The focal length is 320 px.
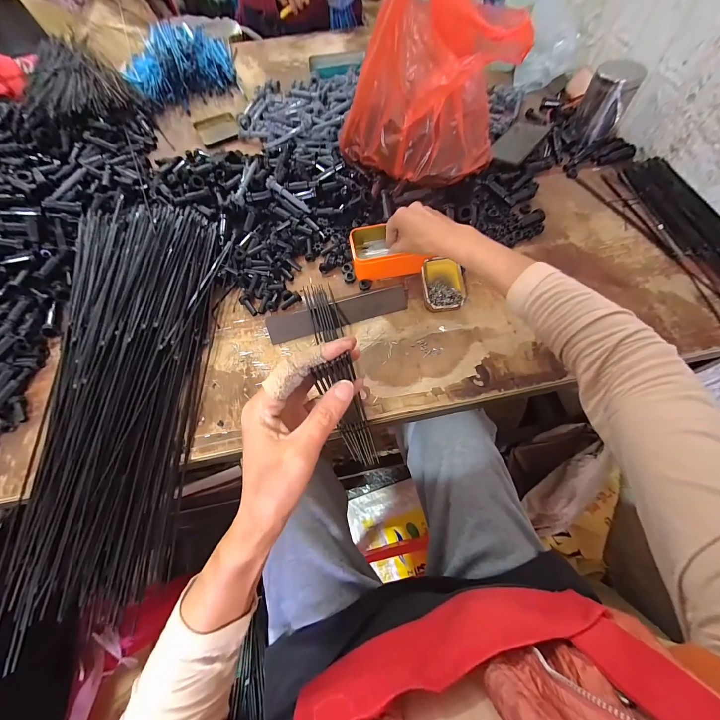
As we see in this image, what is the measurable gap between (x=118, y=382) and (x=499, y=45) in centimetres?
65.1

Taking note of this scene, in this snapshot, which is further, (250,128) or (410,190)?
(250,128)

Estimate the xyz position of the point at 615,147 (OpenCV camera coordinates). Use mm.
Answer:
(484, -402, 609)

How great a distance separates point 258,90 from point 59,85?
17.78 inches

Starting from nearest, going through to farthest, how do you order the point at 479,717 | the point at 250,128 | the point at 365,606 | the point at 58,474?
1. the point at 479,717
2. the point at 58,474
3. the point at 365,606
4. the point at 250,128

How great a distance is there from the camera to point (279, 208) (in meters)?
0.58

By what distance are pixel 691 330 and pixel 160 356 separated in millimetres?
752

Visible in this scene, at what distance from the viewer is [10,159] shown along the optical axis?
0.65 m

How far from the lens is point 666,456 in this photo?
237 mm

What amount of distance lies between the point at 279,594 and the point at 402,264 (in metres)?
0.51

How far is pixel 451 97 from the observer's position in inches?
19.94

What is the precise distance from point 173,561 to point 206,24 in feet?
5.04

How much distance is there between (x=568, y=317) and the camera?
33.3 cm

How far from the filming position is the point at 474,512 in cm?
45.7

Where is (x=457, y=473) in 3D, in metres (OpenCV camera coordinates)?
(0.141, 0.165, 0.468)

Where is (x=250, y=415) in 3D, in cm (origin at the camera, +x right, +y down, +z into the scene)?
(-8.0, 4.1, 23.5)

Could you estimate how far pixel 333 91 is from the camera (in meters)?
0.72

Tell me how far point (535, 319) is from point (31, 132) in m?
1.04

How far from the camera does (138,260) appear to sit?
0.50 m

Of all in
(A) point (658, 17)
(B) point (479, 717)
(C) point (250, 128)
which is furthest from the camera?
(C) point (250, 128)

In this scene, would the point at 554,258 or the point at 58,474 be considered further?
the point at 554,258

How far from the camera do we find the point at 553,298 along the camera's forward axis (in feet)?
1.12
